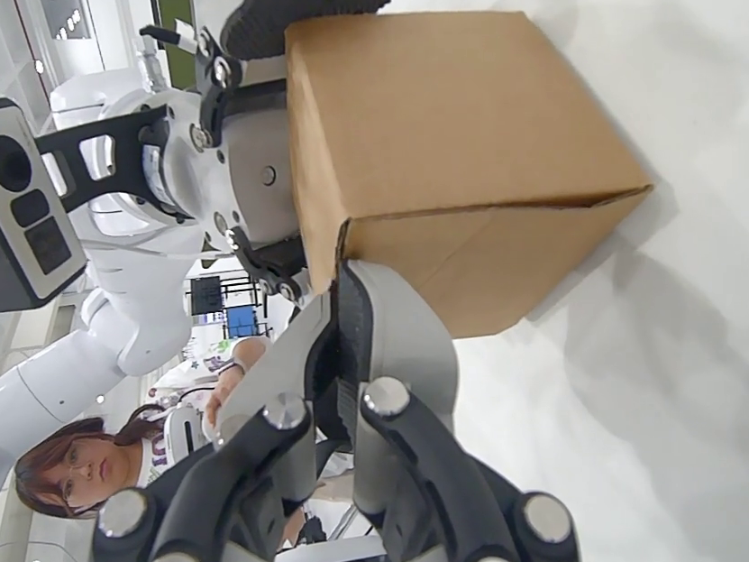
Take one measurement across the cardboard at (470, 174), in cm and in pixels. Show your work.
Actual size ~ 11.4 cm
Opposite edges: (462, 12), (478, 335)
Size in the image = sqrt((478 - 462)**2 + (335 - 12)**2) = 323 px
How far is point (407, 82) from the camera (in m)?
0.119
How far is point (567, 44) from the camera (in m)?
0.132
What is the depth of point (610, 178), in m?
0.108
